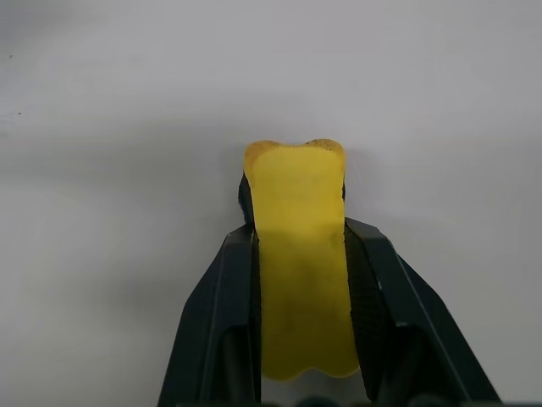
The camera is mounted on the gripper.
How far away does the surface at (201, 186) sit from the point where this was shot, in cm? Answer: 12.8 cm
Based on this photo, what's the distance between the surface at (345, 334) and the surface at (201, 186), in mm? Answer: 74 mm
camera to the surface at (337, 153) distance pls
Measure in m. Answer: 0.101 m
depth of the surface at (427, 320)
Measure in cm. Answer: 6.2 cm
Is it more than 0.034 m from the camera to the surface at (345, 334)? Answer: yes
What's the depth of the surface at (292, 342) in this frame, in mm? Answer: 81 mm
